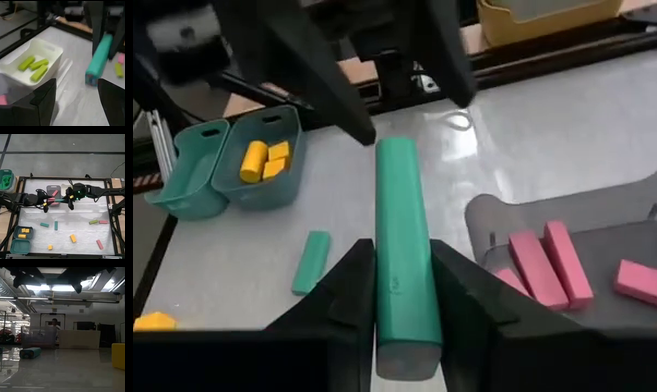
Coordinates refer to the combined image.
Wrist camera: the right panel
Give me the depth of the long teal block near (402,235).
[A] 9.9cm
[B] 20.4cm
A

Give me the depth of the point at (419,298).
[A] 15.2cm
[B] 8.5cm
B

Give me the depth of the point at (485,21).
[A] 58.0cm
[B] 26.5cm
A

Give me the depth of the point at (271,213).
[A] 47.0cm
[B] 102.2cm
A

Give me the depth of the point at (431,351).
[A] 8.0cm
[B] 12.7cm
A

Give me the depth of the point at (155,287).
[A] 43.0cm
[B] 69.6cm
A

